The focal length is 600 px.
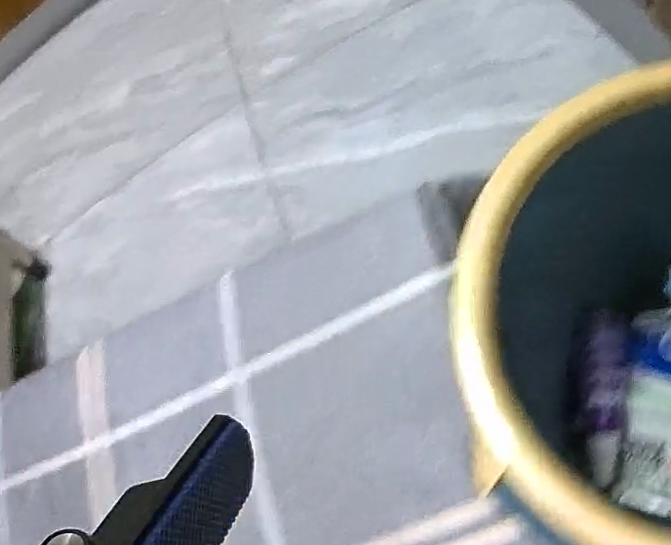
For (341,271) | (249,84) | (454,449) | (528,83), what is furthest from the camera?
(249,84)

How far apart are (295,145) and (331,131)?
0.166 feet

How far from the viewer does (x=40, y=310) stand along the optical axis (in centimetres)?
85.1

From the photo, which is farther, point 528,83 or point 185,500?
point 528,83

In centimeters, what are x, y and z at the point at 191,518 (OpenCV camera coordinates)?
(-2.5, 3.9, 9.0)

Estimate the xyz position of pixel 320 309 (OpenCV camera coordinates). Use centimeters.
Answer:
(-0.9, 2.0, 33.4)

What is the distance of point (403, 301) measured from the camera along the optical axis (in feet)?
1.022

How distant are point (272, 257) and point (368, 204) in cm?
31.2

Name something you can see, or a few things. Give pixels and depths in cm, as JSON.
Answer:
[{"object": "carton", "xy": [660, 426], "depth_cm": 34.9}, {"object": "grey checked tablecloth", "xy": [320, 483], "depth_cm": 29.0}]

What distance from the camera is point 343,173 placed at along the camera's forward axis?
697 mm

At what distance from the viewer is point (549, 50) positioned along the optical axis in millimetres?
654

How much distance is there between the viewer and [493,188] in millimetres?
279

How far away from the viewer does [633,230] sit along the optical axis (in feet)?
1.145

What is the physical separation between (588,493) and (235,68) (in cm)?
84.4

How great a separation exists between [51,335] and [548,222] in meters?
0.750

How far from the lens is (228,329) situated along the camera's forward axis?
0.358m

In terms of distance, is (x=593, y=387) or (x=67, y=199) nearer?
(x=593, y=387)

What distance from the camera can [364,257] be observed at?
33.5 cm
